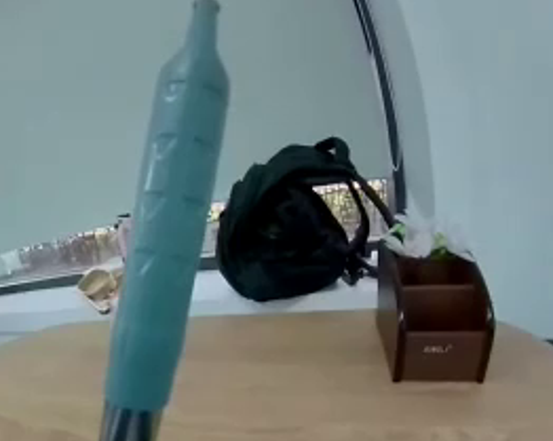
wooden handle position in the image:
Not in the image.
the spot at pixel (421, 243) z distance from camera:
0.409 metres.
